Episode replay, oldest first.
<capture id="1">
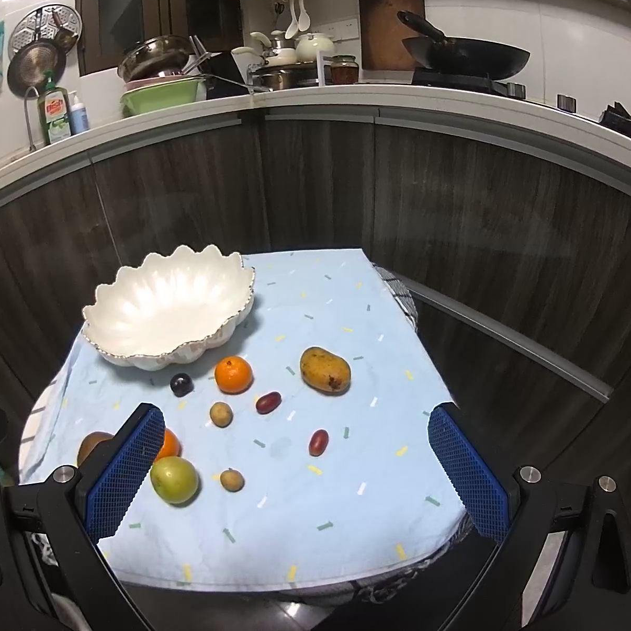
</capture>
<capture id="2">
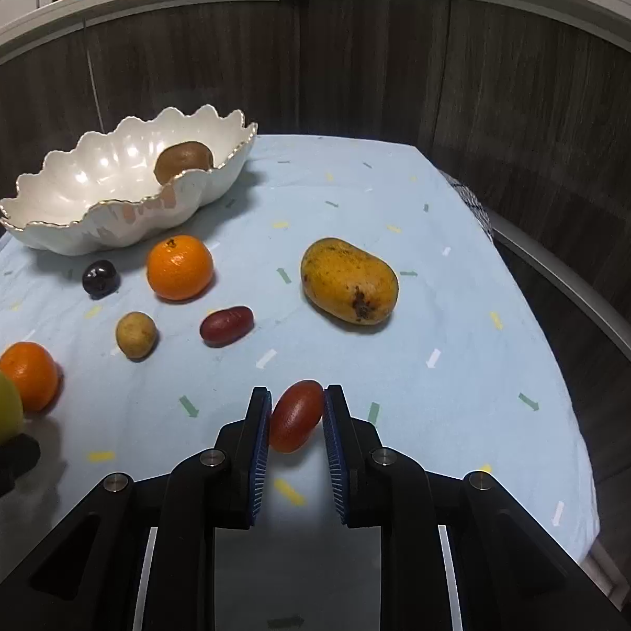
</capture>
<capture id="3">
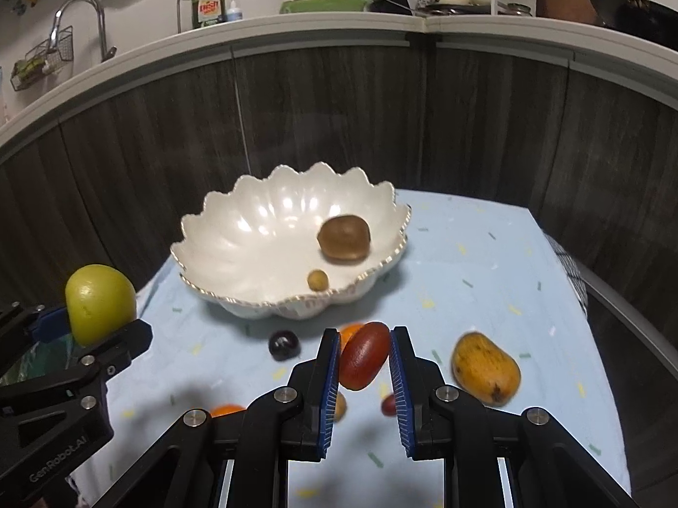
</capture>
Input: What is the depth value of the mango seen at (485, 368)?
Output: It's 0.217 m away.
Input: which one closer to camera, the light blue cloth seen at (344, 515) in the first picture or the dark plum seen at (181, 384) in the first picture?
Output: It's the light blue cloth.
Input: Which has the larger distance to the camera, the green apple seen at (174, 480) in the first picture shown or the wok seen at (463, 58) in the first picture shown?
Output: It would be the wok.
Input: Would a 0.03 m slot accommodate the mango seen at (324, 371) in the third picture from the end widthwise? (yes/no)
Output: no
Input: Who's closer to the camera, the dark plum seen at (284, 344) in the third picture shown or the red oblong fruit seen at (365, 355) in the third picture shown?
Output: Going with the red oblong fruit.
